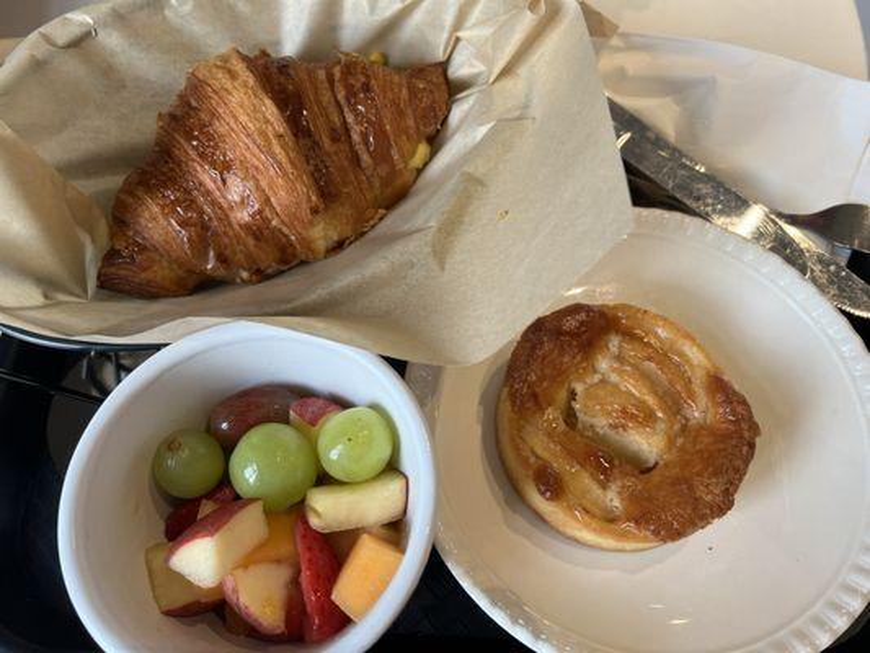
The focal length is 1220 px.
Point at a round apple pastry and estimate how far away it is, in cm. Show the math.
Location: (622, 428)
Endpoints: (514, 350), (730, 506)
Span in the image = sqrt((730 - 514)^2 + (506 - 350)^2) = 266 px
Actual span ≈ 9.9 cm
Distance from the camera = focal length * actual span / span in the image = 1220 * 9.9 / 266 = 45.4 cm
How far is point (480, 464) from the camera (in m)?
0.463
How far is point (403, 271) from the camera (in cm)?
43.3
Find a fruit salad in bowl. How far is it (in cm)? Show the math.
Location: (279, 515)
Endpoints: (159, 606), (390, 430)
Span in the image = sqrt((390 - 159)^2 + (606 - 430)^2) = 290 px
Actual span ≈ 9.6 cm
Distance from the camera = focal length * actual span / span in the image = 1220 * 9.6 / 290 = 40.4 cm
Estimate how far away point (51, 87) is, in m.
0.448
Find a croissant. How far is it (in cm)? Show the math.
Location: (268, 170)
Endpoints: (98, 275), (444, 79)
Span in the image = sqrt((444 - 98)^2 + (275 - 79)^2) = 398 px
Actual span ≈ 14.7 cm
Distance from the camera = focal length * actual span / span in the image = 1220 * 14.7 / 398 = 45.1 cm
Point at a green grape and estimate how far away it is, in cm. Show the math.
Location: (273, 466)
Endpoints: (232, 453), (315, 479)
Span in the image = sqrt((315 - 232)^2 + (479 - 453)^2) = 87 px
Actual span ≈ 2.9 cm
Distance from the camera = focal length * actual span / span in the image = 1220 * 2.9 / 87 = 40.7 cm
